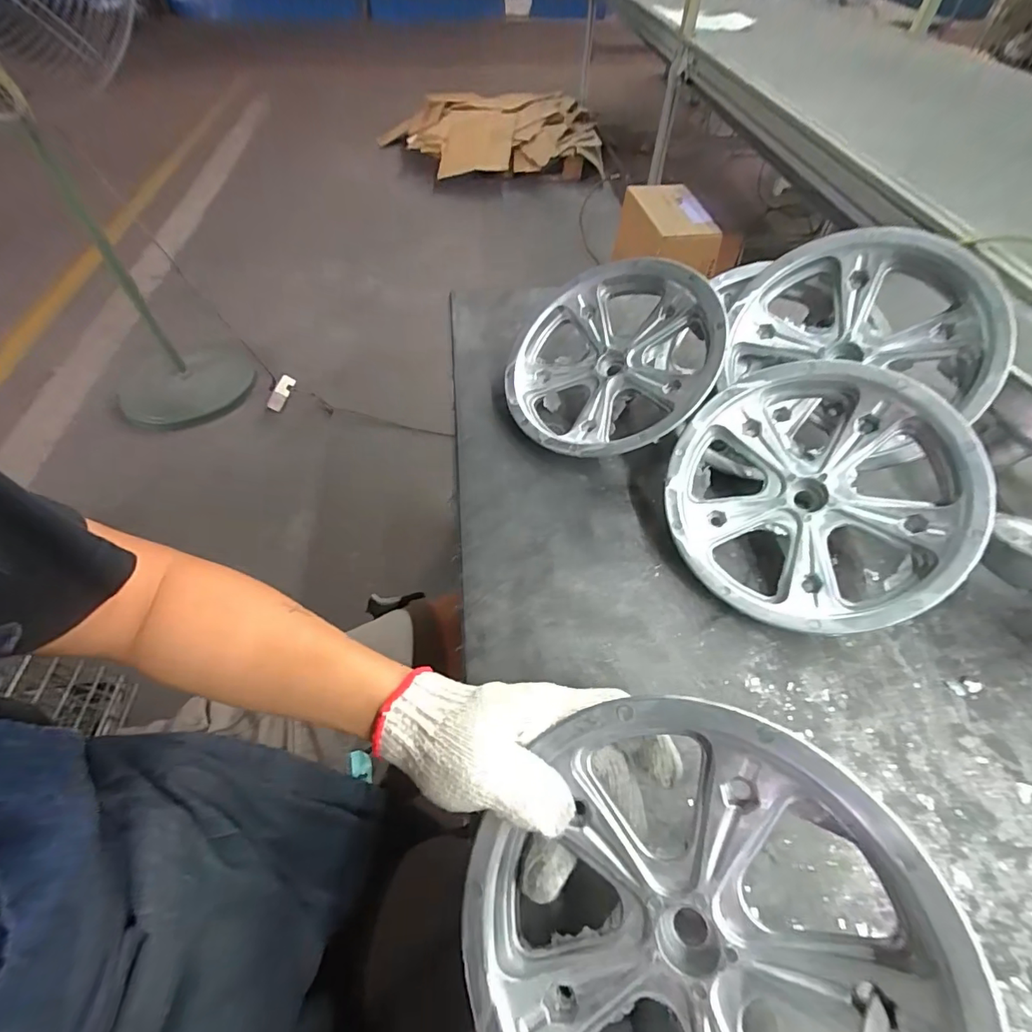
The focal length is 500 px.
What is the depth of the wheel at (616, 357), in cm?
49.6
